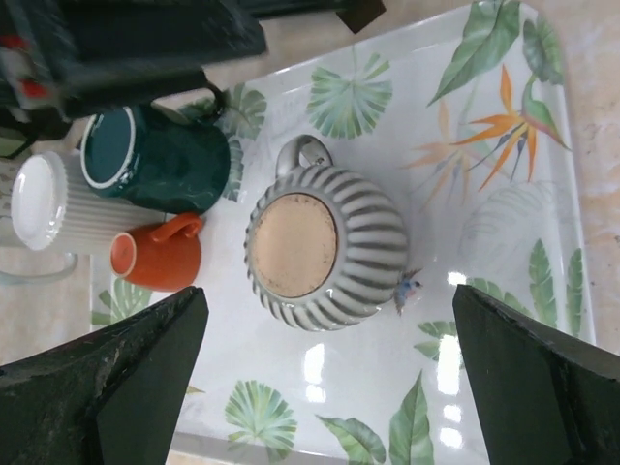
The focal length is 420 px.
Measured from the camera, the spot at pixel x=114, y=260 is 35.8 centimeters away.
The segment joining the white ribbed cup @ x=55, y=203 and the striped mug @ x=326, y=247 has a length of 24.1 centimeters.
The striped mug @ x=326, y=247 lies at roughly 22.3 centimeters from the camera.
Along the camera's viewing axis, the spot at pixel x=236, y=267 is 35.8 centimeters out.
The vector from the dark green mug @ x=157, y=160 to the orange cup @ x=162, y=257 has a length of 8.4 centimeters.
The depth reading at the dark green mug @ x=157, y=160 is 31.6 centimeters.
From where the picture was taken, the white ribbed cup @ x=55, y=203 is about 34.1 centimeters away.
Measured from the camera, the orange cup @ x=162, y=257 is 35.6 centimeters away.
